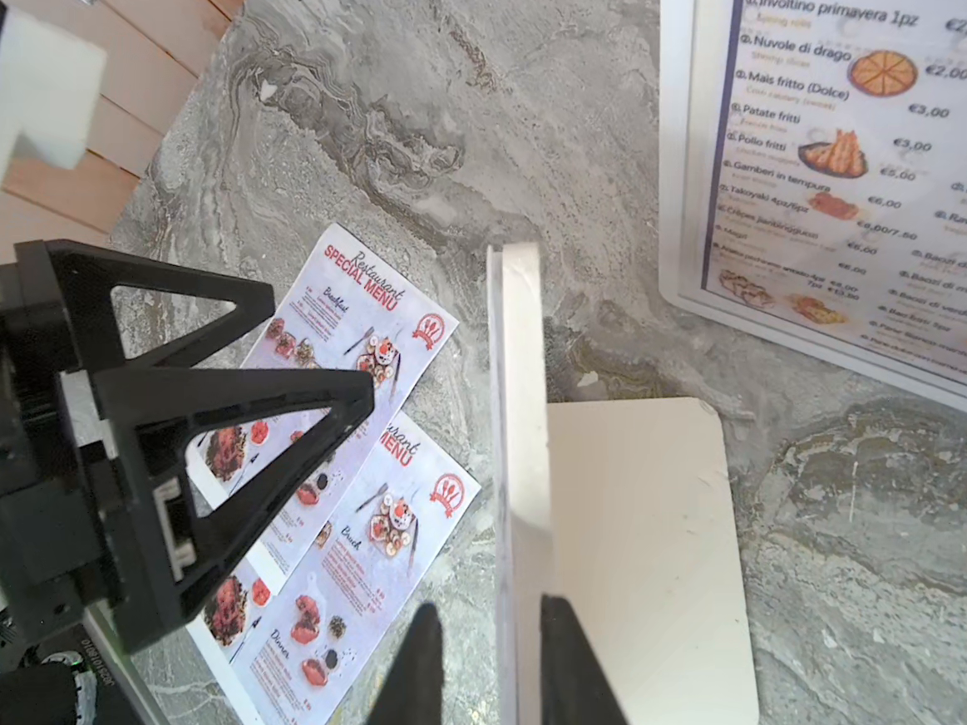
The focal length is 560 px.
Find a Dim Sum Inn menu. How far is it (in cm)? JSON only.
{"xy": [288, 643], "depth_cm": 35.8}
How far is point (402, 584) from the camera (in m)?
0.339
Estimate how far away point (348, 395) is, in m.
0.180
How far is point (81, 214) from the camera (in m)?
0.541
